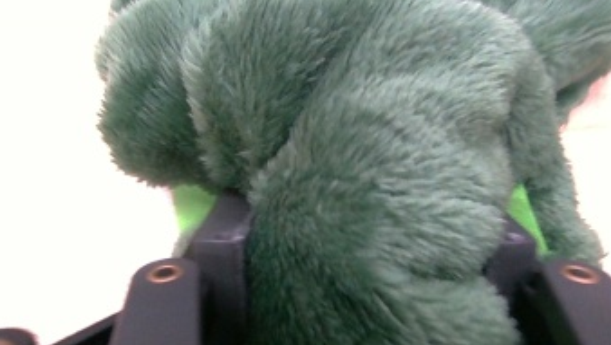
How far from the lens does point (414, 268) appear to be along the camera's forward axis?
0.209 feet

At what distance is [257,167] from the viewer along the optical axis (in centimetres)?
7.8

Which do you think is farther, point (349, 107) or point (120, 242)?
point (120, 242)

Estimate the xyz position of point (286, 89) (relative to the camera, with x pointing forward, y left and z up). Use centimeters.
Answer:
(7.5, 0.4, 1.6)

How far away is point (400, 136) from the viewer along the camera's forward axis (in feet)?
0.222

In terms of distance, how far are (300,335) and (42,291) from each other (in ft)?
0.264

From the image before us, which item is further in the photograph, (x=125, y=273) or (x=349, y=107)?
(x=125, y=273)

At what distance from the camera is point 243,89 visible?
0.076m

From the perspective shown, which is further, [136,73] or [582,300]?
[136,73]

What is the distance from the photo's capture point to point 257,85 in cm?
7.5

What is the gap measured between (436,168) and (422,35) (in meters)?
0.025

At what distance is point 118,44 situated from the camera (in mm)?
83

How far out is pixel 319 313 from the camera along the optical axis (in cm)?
6.5

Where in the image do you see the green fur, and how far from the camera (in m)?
(358,150), 0.069 m

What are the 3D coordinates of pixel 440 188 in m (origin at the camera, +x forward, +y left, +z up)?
(0.066, -0.023, -0.003)

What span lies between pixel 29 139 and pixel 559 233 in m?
0.149

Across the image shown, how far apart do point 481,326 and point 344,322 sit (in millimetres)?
22

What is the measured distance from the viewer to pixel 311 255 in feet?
0.220
